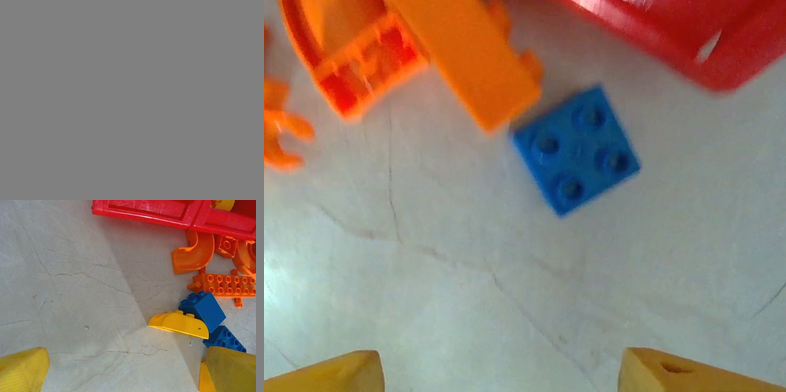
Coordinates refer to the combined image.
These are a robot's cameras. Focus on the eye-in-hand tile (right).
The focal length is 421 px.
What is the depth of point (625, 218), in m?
0.16
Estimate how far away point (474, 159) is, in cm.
14.9
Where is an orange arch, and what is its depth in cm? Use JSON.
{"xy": [339, 42], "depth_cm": 12.6}
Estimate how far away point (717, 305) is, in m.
0.17
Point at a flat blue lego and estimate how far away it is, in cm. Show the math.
Position in the image: (576, 150)
Opposite edges: (552, 107), (603, 193)
Apparent size = √((603 − 552)² + (193 − 107)²) = 100 px
Actual size ≈ 3.2 cm
Distance = focal length × actual size ÷ apparent size = 421 × 3.2 ÷ 100 = 13.5 cm
